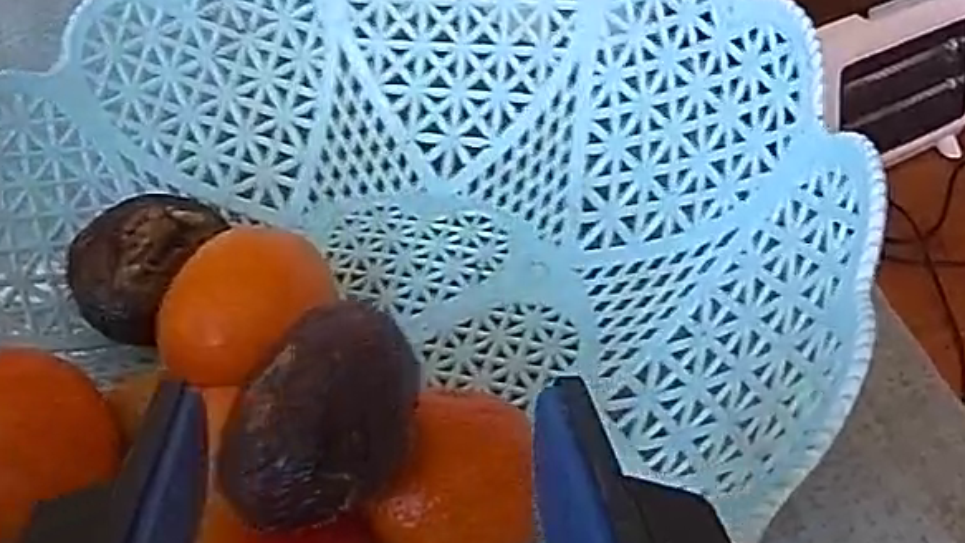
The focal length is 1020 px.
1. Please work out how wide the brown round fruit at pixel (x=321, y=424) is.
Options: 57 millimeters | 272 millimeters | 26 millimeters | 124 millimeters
26 millimeters
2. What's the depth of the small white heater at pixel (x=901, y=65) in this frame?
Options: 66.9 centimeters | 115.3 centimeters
115.3 centimeters
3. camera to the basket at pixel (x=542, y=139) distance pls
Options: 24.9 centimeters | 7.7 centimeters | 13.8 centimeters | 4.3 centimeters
24.9 centimeters
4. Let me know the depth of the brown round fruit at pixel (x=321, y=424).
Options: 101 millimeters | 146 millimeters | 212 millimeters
146 millimeters
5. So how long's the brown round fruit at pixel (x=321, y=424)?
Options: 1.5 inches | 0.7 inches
1.5 inches
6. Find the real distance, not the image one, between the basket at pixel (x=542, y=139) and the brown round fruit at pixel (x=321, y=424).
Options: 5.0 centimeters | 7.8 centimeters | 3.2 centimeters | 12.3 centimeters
12.3 centimeters
